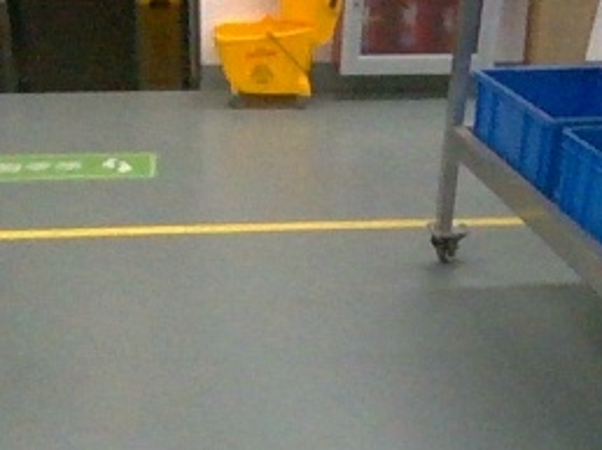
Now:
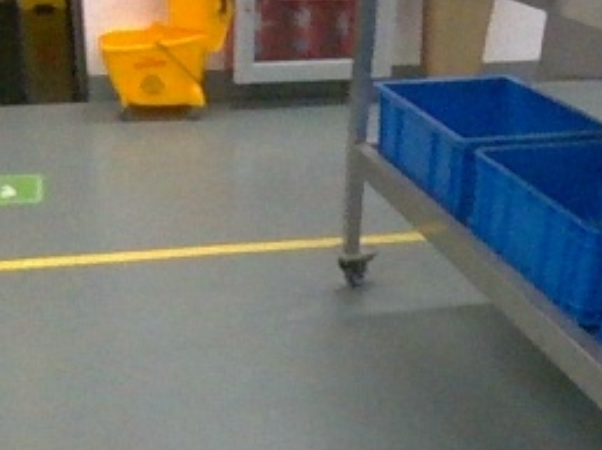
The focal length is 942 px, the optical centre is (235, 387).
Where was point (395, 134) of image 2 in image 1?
[490, 116]
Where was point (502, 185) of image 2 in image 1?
[586, 160]
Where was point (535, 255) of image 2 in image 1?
out of view
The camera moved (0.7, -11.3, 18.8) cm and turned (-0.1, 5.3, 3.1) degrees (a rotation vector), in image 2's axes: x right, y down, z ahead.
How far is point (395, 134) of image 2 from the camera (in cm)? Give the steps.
In image 1: (490, 116)
Lens distortion: small
Corrected for the turn = (490, 116) rotated by (0.1, -5.3, -3.1) degrees = (384, 109)
Shift in y = 109 - 134 = -25 px
Pixels from centre = 109 - 387 = -278 px
Depth = (focal length * move down - pixels from centre * move ahead) / shift = (942 * (-11.3) - (-278) * 18.8) / (-25) = (-10644.6 - (-5226.4)) / (-25) = -5418.2 / (-25) = 216.7 cm
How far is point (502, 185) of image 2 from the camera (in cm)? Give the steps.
In image 1: (586, 160)
Lens distortion: small
Corrected for the turn = (586, 160) rotated by (0.1, -5.3, -3.1) degrees = (478, 149)
Shift in y = 149 - 185 = -36 px
Pixels from centre = 149 - 387 = -238 px
Depth = (focal length * move down - pixels from centre * move ahead) / shift = (942 * (-11.3) - (-238) * 18.8) / (-36) = (-10644.6 - (-4474.4)) / (-36) = -6170.2 / (-36) = 171.4 cm
